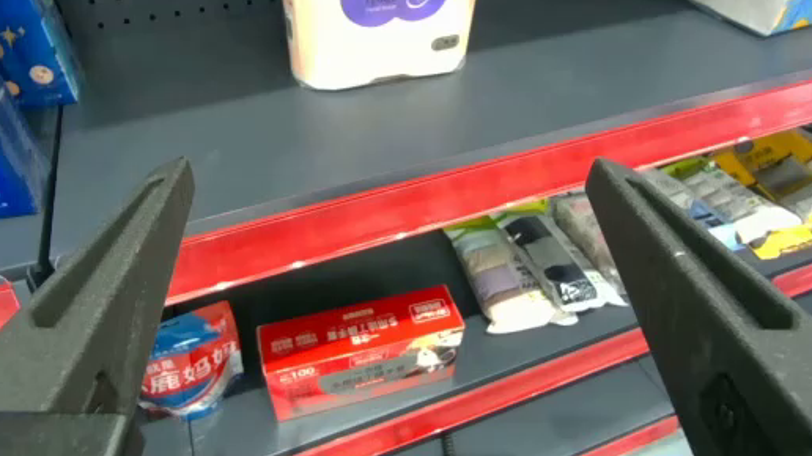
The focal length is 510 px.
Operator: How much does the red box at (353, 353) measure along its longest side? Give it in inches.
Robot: ~9.0 in
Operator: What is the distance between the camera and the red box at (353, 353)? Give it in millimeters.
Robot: ~574 mm
